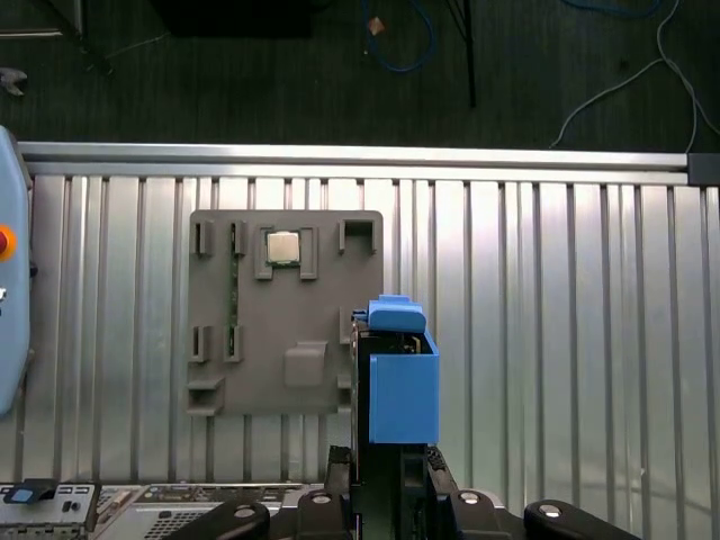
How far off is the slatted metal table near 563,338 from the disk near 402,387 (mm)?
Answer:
roughly 426 mm
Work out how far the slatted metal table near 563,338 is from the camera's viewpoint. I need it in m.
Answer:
Its depth is about 0.492 m.
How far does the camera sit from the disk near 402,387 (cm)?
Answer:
12.6 cm or so.
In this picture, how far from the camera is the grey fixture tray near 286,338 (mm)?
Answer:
Its depth is about 472 mm.
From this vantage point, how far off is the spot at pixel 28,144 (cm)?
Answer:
About 47.7 cm.
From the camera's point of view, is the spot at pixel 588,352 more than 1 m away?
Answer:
no
